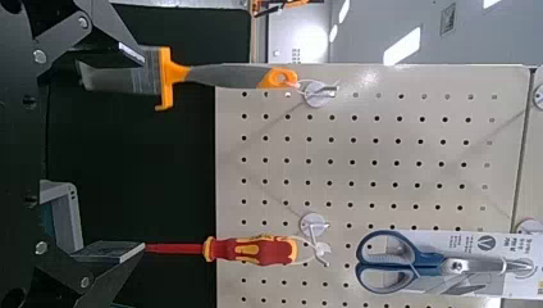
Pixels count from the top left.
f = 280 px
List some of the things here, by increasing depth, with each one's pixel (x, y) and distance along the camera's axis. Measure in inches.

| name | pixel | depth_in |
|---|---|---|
| blue handled scissors | [410, 263] | 11.2 |
| red yellow screwdriver | [260, 249] | 11.3 |
| white pegboard | [433, 146] | 14.1 |
| white pegboard hook | [314, 103] | 14.1 |
| white pegboard hook | [313, 225] | 14.7 |

